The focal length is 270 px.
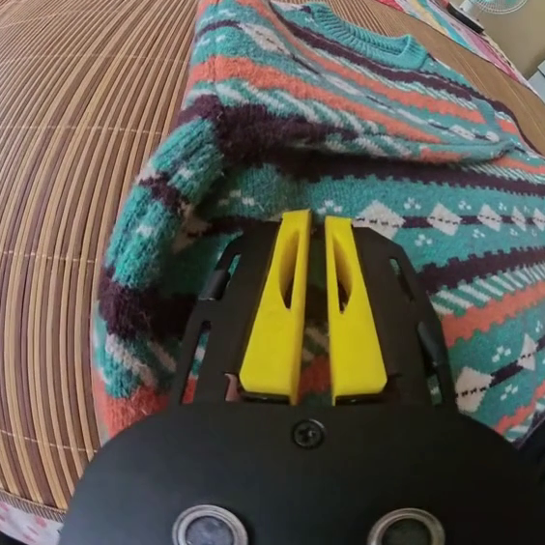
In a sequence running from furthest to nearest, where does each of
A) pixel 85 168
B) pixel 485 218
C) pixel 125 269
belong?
1. pixel 485 218
2. pixel 85 168
3. pixel 125 269

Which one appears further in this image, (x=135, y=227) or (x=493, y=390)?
(x=493, y=390)

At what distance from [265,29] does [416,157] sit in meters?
0.225

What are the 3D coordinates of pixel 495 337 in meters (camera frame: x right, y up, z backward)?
(0.226, -0.080, -0.220)

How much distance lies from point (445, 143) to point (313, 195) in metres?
0.207

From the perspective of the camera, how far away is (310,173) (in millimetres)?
225

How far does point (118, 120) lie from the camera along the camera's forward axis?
0.685 ft

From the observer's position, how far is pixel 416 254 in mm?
235

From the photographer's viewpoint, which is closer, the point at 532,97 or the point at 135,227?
the point at 135,227

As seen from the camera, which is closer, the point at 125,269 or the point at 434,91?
the point at 125,269

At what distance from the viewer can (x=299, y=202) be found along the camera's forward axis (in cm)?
21.5

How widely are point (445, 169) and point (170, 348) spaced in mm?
353

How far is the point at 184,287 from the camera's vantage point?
0.577 ft

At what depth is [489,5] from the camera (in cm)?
70.2

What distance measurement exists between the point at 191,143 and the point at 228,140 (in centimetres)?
2.8

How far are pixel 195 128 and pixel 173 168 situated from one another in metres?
0.035

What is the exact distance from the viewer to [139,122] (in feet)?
0.705

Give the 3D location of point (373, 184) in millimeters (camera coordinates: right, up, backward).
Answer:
(98, 86, -244)

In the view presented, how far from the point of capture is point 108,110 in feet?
0.680

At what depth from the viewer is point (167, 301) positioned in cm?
16.5

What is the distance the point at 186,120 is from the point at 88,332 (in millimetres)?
157

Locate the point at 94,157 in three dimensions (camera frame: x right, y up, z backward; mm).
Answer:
(-157, 88, -195)

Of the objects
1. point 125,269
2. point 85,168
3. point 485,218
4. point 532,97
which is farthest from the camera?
point 532,97
